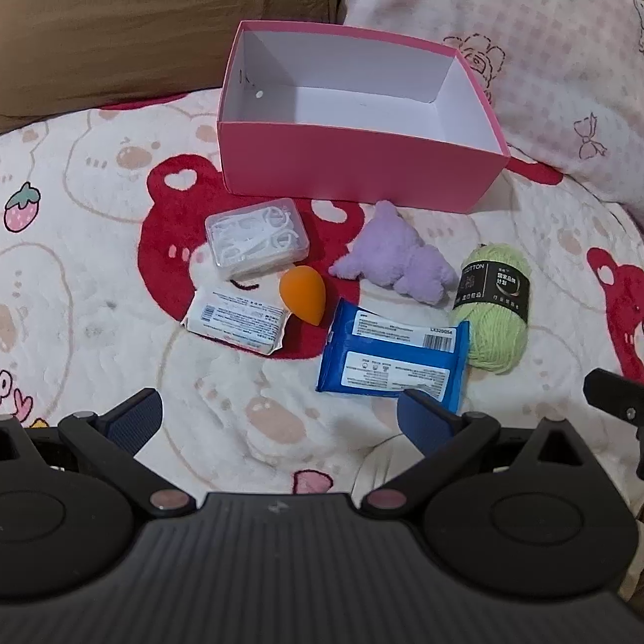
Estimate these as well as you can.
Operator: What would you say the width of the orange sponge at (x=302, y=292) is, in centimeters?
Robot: 4.0 cm.
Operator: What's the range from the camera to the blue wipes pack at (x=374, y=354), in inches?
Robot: 12.3 in.
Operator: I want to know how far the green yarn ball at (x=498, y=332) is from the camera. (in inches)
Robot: 11.5 in.
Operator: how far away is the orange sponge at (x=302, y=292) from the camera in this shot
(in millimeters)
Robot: 325 mm.
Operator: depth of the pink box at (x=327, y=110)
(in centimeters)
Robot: 44.2 cm.
